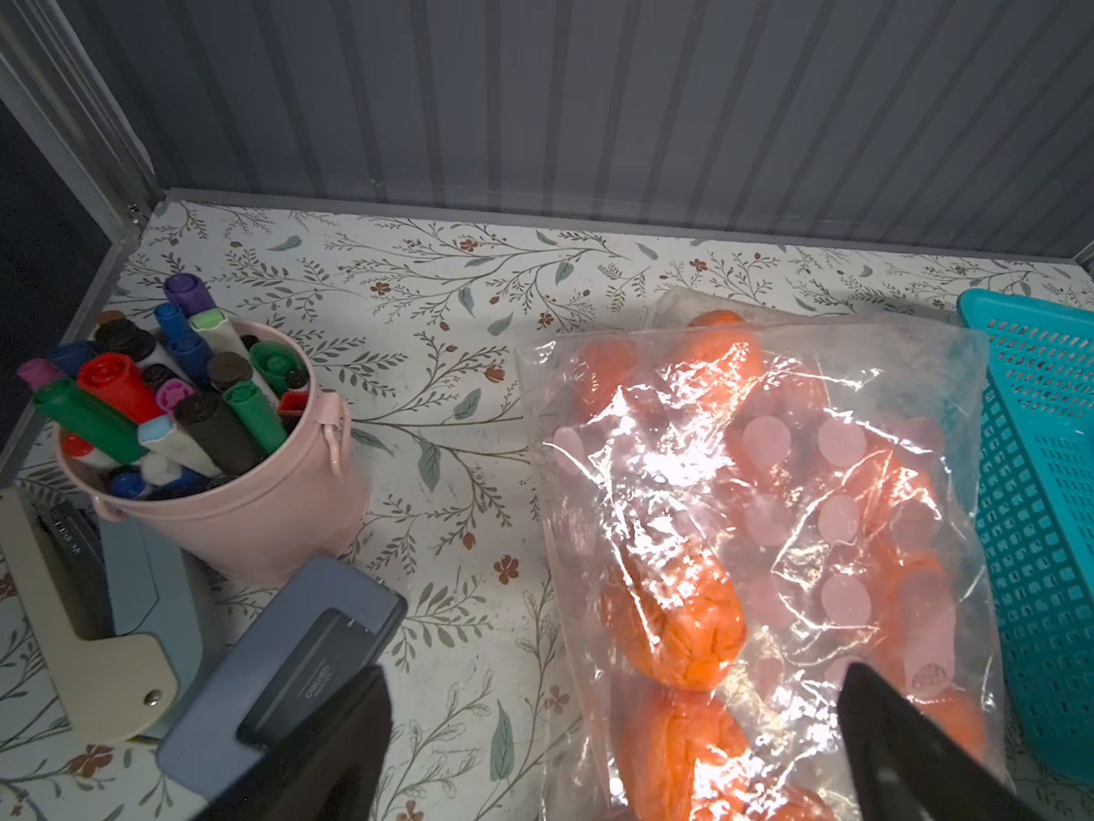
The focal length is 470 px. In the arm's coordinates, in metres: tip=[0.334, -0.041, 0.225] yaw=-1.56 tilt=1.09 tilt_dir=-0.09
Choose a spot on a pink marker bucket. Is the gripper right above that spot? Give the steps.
Pink marker bucket: at (246, 511)
Spot straight below the gripper: (542, 743)
Offset right in the image ≈ -0.144 m
Offset up in the image ≈ 0.077 m
Image right, in the arm's axes = (cos(yaw), sin(yaw)) = (cos(-1.56), sin(-1.56)) = (0.011, -1.000)
Image up, in the arm's axes = (-sin(yaw), cos(yaw)) = (1.000, 0.011)
Move = offset right × image right + offset up × image up = -0.144 × (0.011, -1.000) + 0.077 × (1.000, 0.011) = (0.075, 0.145) m
Target = tip + move = (0.334, -0.041) + (0.075, 0.145) = (0.409, 0.104) m
Length of the move = √(0.075² + 0.145²) = 0.163 m
Lined up (within 0.02 m)? 0.163 ≥ 0.02, so no
